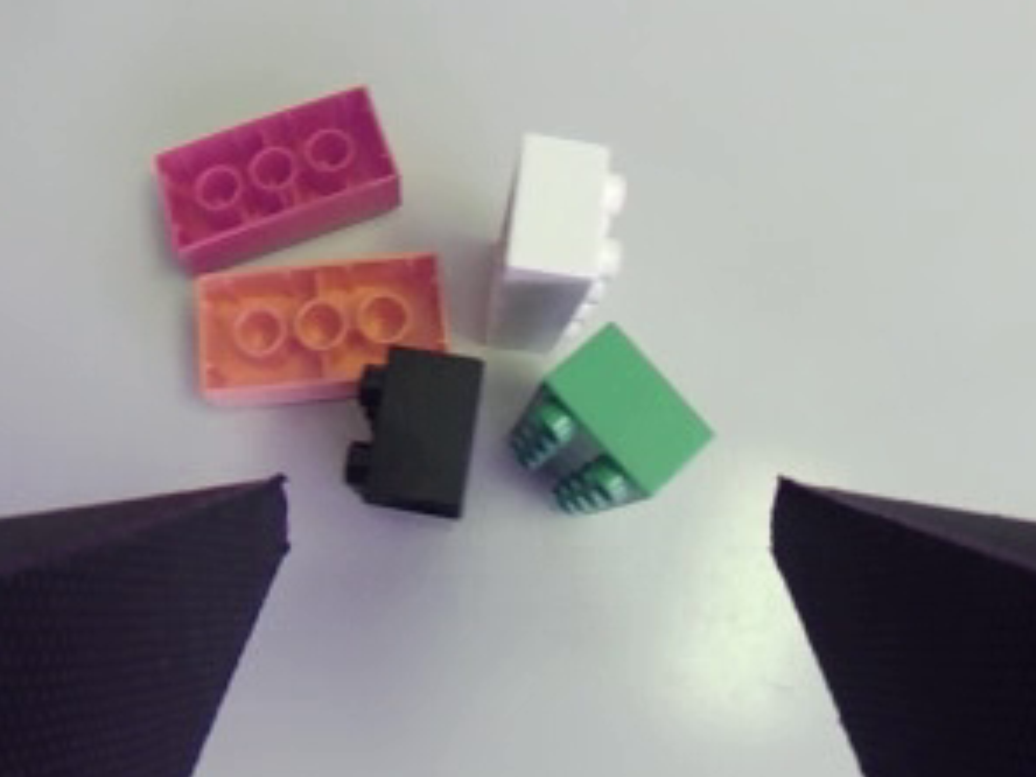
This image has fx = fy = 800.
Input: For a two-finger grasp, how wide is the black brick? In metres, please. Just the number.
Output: 0.020
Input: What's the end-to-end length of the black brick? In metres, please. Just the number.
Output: 0.031
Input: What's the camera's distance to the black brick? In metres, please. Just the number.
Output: 0.147
